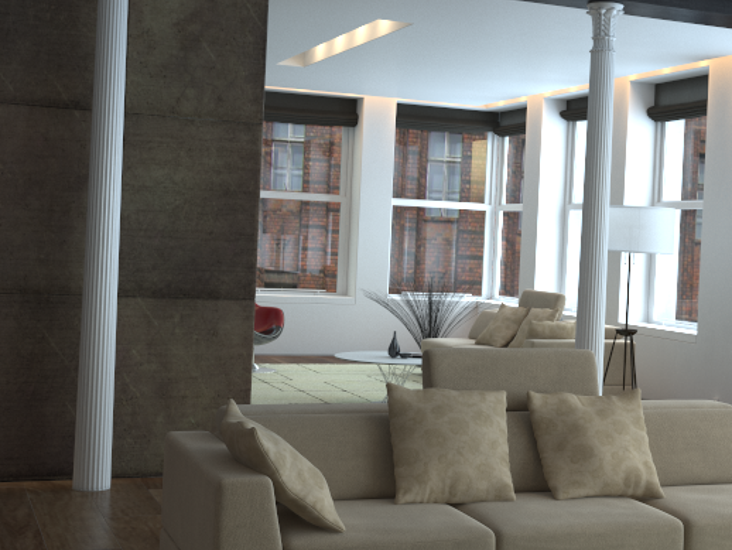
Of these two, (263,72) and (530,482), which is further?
(263,72)

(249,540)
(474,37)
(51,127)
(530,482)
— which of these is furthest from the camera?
(474,37)

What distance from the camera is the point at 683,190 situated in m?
11.5

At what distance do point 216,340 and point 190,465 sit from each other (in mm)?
2702

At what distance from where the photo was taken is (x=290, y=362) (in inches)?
535

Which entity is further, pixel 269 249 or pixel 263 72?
pixel 269 249

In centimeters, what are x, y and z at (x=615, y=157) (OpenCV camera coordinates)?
(243, -114, 1204)

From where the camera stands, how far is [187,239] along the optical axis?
281 inches

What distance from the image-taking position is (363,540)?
4286 mm

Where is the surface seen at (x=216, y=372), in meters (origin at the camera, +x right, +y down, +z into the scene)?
(-0.84, 0.55, 7.22)

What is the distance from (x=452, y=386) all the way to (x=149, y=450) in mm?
2580

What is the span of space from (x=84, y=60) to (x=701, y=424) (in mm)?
3805

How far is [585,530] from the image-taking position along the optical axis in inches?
179

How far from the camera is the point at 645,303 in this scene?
472 inches

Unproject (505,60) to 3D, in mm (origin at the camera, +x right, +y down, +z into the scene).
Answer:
(1223, -1890, 10927)

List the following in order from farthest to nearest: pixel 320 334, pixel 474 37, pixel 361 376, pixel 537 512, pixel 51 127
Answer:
pixel 320 334
pixel 361 376
pixel 474 37
pixel 51 127
pixel 537 512

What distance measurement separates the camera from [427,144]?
15197 millimetres

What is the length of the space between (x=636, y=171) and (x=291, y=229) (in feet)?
14.6

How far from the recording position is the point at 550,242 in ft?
44.9

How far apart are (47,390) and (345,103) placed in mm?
8361

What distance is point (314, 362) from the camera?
13706 millimetres

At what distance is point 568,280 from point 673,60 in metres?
3.76

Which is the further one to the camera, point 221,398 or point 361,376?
point 361,376
